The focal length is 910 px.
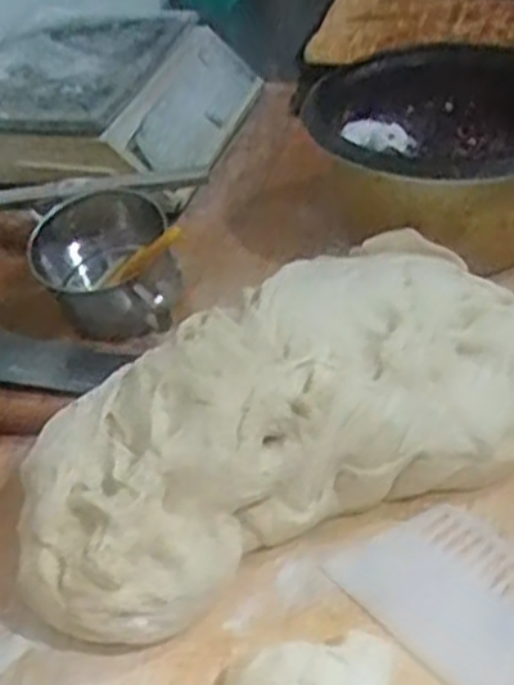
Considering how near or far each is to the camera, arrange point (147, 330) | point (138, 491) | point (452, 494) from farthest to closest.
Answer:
point (147, 330) > point (452, 494) > point (138, 491)

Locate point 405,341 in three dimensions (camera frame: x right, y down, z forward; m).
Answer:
(0.120, 0.000, 0.733)

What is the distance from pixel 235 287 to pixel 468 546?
1.298ft

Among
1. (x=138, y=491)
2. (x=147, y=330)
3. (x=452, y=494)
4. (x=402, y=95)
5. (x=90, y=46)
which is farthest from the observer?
(x=90, y=46)

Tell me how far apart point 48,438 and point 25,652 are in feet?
0.536

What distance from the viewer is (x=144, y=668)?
2.078 ft

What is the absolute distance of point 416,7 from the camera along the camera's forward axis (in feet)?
4.404

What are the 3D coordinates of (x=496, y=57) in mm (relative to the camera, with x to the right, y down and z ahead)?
(233, -273, 906)

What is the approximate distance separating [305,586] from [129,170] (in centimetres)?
52.7

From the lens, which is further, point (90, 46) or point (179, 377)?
point (90, 46)

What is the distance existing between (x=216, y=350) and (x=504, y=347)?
0.240 meters

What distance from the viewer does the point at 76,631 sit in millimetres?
628

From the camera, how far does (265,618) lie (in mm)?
658

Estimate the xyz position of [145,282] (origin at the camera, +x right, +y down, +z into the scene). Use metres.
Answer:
(-0.102, -0.053, 0.869)

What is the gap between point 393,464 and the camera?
69.1cm

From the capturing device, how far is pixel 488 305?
780 millimetres

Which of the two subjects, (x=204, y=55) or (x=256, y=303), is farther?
(x=204, y=55)

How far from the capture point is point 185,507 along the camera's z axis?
639 millimetres

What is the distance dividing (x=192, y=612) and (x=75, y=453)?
0.149 m

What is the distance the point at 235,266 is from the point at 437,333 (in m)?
0.303

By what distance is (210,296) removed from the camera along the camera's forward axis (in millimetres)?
951

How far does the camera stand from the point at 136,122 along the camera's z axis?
1028mm

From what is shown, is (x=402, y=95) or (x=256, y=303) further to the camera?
(x=402, y=95)
